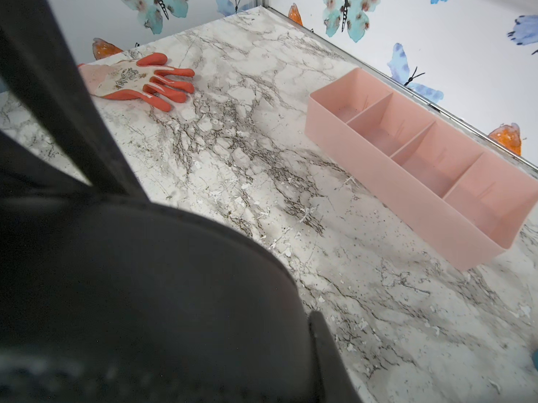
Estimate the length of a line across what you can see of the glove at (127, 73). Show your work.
Real size ≈ 21.4 cm
Opposite edges: (83, 64), (194, 89)
Size in pixels = √((194 - 83)² + (89 - 64)²) = 114 px
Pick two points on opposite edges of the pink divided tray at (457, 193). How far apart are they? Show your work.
Real size ≈ 13.8 cm
Opposite edges: (387, 206), (443, 120)
Size in pixels = √((443 - 387)² + (206 - 120)²) = 103 px
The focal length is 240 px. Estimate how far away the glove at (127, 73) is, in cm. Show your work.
Distance = focal length · real size / size in pixels = 240 · 21.4 / 114 = 45.1 cm
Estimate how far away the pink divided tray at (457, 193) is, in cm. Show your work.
Distance = focal length · real size / size in pixels = 240 · 13.8 / 103 = 32.2 cm
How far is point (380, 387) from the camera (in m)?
0.233
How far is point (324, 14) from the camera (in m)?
0.575
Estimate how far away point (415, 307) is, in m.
0.273
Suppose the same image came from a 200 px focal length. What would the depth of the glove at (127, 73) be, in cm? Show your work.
Distance = focal length · real size / size in pixels = 200 · 21.4 / 114 = 37.5 cm
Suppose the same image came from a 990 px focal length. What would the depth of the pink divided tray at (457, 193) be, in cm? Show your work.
Distance = focal length · real size / size in pixels = 990 · 13.8 / 103 = 132.6 cm
